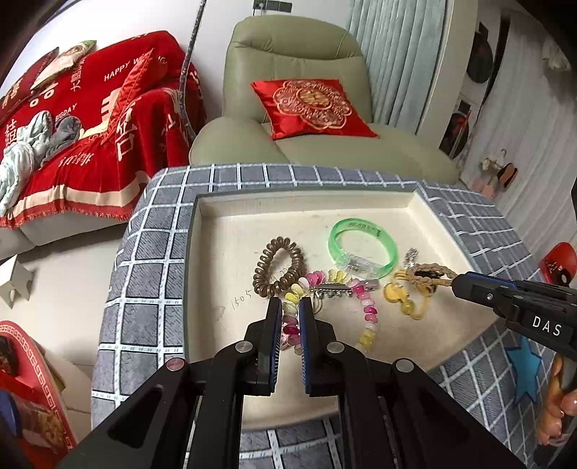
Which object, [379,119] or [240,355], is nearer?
[240,355]

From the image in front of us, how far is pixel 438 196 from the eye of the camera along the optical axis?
348mm

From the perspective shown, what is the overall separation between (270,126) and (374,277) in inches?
30.60

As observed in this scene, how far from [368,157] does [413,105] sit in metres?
0.64

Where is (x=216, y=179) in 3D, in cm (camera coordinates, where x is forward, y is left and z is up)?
(28.8, 10.3, 9.4)

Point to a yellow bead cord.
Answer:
(404,301)

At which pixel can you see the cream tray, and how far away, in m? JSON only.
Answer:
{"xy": [231, 209], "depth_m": 0.233}

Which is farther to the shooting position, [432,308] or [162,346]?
[432,308]

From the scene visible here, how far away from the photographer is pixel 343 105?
74.4 centimetres

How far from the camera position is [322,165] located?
0.56 metres

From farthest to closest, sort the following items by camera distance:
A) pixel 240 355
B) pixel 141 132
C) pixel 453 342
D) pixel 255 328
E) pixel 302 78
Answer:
pixel 302 78, pixel 141 132, pixel 453 342, pixel 255 328, pixel 240 355

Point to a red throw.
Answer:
(90, 165)

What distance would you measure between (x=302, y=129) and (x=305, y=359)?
73.3cm

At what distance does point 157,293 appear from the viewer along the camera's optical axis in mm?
167

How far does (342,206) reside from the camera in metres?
0.27

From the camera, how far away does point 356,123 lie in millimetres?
736

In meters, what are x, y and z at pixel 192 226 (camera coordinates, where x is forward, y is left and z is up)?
(0.182, 0.087, 0.018)

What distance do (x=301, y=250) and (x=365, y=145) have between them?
2.028 feet

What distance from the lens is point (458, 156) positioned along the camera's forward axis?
1.57 m

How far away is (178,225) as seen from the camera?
222mm
